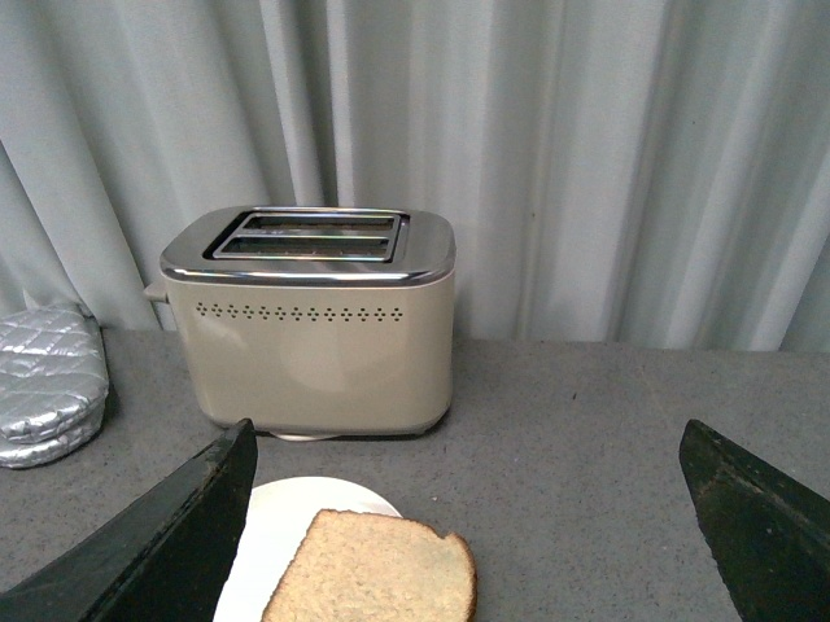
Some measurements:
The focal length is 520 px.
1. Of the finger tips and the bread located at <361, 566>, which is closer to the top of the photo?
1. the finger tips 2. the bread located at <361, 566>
1
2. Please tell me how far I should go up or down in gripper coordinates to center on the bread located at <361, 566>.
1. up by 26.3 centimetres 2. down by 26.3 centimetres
2
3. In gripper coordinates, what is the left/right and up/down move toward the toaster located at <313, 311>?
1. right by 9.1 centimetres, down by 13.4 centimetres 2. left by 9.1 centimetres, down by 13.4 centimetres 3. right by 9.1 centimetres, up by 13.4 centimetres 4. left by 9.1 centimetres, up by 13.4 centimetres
2
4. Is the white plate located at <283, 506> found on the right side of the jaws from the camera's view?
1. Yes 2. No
2
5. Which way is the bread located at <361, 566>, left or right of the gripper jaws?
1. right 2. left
2
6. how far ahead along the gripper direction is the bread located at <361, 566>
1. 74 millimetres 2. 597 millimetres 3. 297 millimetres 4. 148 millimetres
4
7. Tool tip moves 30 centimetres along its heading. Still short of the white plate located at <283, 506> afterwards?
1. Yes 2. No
2
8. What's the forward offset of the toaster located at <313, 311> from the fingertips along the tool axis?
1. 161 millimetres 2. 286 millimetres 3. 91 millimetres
2
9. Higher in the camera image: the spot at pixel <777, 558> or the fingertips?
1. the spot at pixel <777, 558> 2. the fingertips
2
